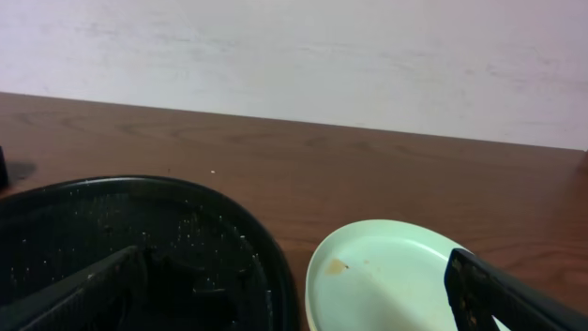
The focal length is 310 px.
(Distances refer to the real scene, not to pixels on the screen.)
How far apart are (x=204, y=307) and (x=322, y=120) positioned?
1.451 ft

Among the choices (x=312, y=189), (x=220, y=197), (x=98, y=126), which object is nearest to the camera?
(x=220, y=197)

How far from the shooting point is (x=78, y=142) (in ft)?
1.602

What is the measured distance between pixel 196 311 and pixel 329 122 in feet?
1.489

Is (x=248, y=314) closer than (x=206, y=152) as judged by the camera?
Yes

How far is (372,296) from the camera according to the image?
0.933 feet

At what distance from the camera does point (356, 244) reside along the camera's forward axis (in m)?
0.322

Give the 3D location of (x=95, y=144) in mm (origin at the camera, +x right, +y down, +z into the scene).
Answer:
(-322, -34, 487)

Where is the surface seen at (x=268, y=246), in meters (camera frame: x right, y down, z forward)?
(-0.026, 0.084, 0.318)

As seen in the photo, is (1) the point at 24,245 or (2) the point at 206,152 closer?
(1) the point at 24,245

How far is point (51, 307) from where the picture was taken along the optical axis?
60 mm

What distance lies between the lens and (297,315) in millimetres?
261

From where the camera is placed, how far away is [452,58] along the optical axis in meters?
0.552

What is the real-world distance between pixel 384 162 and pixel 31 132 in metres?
0.600

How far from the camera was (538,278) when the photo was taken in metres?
0.327

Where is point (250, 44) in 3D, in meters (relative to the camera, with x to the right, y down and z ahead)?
(-0.079, -0.223, 0.557)

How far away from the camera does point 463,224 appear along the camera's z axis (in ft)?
1.305

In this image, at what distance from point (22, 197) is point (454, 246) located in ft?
1.519

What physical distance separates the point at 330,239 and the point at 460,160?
0.385 m

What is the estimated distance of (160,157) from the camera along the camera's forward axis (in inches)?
18.57

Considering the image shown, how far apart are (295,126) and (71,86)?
0.468 m

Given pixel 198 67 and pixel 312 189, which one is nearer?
pixel 312 189

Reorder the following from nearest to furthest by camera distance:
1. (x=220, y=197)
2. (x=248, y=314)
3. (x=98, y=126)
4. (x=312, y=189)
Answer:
(x=248, y=314)
(x=220, y=197)
(x=312, y=189)
(x=98, y=126)
